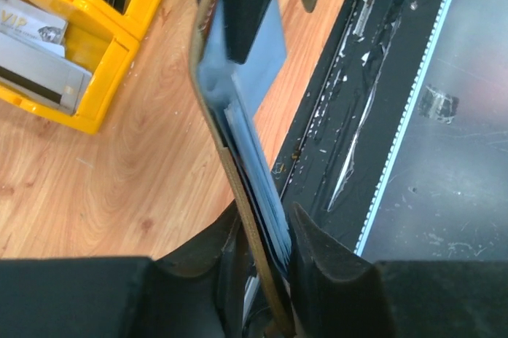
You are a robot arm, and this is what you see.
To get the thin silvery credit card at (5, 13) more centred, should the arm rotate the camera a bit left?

yes

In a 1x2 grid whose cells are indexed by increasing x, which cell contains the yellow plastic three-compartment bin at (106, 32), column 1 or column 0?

column 0

